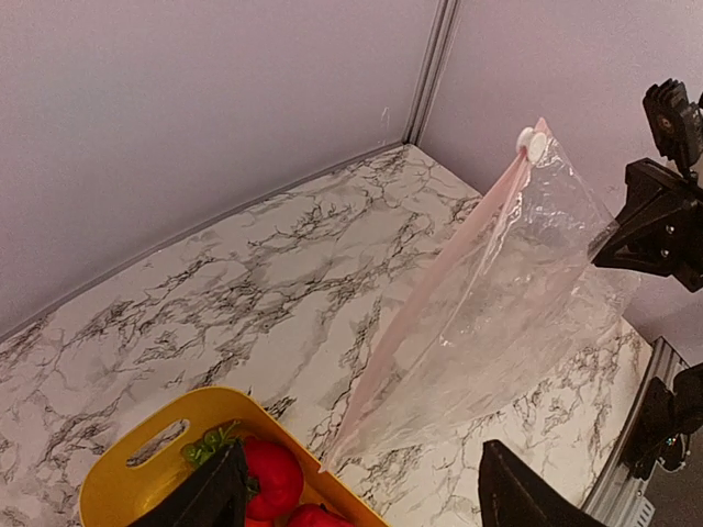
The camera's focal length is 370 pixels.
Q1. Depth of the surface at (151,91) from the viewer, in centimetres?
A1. The surface at (151,91) sits about 38.7cm away.

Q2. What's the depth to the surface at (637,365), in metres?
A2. I'd say 0.533m.

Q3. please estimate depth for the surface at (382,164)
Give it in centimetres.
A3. Approximately 75.9cm.

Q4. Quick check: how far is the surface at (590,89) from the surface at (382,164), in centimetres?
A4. Roughly 44.3cm in a straight line.

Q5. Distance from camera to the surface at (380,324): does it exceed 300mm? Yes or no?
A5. Yes

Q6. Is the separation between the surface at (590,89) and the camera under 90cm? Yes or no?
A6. Yes

